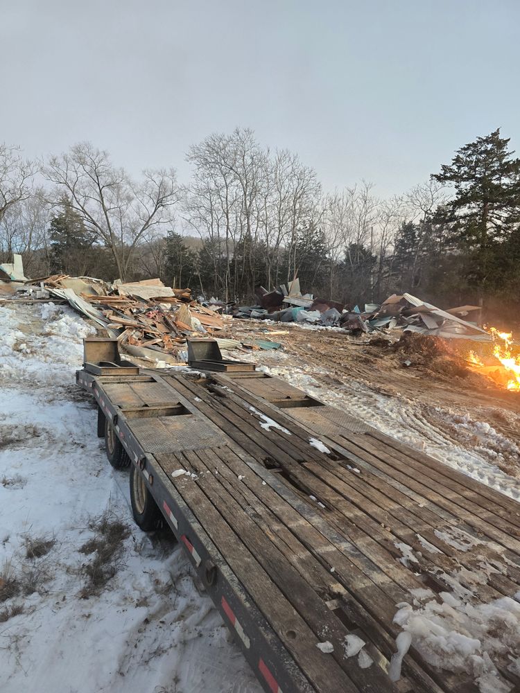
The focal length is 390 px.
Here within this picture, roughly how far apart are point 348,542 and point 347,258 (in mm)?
42719

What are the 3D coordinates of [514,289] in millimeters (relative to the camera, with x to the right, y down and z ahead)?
(15591, -3510, 23797)

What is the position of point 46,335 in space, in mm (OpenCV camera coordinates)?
(-5682, -286, 10336)

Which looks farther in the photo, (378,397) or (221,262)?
(221,262)

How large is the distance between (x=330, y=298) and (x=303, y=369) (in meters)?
26.2

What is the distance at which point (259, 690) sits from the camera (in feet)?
7.23

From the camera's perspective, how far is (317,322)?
72.8ft

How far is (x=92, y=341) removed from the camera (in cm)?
722

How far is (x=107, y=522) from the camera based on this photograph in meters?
3.56

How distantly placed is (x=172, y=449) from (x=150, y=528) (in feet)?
2.53

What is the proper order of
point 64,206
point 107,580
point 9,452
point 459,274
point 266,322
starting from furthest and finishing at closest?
point 64,206
point 459,274
point 266,322
point 9,452
point 107,580

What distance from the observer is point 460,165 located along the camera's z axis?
29062 millimetres

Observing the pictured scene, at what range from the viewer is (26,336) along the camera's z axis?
10.0 m

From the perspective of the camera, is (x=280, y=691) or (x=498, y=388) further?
(x=498, y=388)

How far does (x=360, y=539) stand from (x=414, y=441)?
410 centimetres

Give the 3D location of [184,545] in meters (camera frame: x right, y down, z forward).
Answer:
(-0.46, 1.21, 2.36)

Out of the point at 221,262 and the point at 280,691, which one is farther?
the point at 221,262

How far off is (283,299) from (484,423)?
19772 millimetres

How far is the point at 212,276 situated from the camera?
134 feet

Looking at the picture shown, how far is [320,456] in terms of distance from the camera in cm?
342

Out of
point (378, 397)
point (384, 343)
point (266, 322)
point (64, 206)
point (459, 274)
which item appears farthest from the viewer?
point (64, 206)

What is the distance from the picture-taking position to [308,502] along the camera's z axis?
2.66 meters

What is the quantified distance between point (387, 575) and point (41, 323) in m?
12.1
